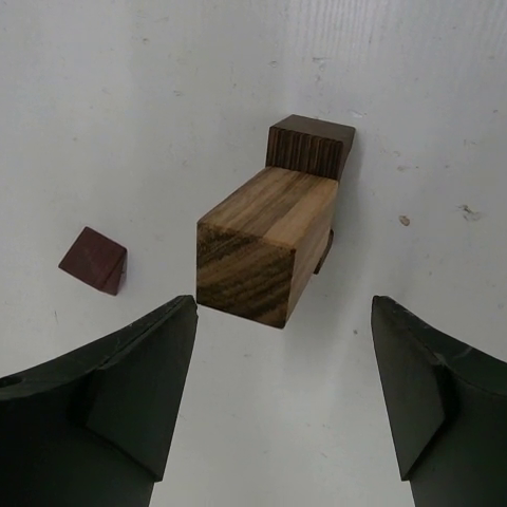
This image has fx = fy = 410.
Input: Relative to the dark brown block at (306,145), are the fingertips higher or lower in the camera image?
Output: lower
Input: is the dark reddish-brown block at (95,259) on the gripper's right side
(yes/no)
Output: no
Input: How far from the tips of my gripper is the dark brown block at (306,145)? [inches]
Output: 2.4 in
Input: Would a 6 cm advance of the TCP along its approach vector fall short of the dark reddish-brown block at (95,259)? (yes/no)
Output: yes
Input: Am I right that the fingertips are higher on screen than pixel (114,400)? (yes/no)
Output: yes
